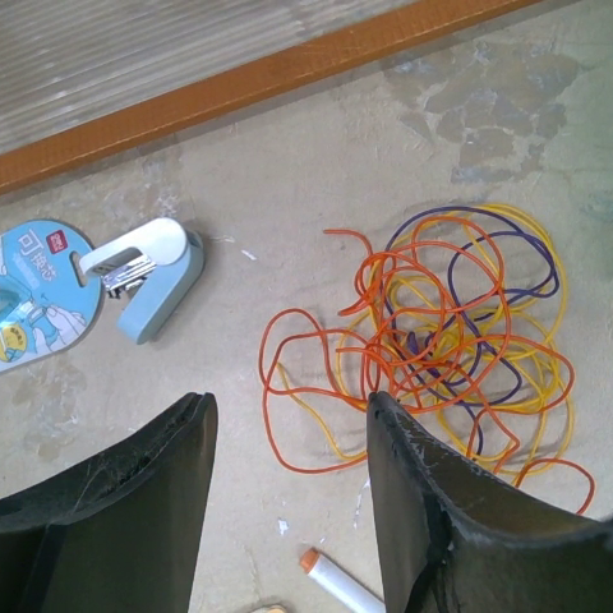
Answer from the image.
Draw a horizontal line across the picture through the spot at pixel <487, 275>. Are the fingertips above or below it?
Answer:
below
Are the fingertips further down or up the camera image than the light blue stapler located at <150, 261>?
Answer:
down
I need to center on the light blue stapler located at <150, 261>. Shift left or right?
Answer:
left
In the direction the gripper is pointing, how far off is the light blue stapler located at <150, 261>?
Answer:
13.8 cm
